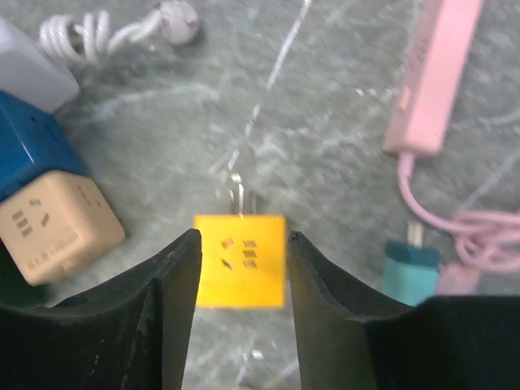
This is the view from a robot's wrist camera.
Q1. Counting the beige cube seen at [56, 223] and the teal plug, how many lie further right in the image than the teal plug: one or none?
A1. None.

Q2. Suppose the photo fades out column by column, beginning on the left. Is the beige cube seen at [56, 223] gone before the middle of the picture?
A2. Yes.

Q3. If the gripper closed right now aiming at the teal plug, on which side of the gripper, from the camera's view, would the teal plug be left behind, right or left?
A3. Right.

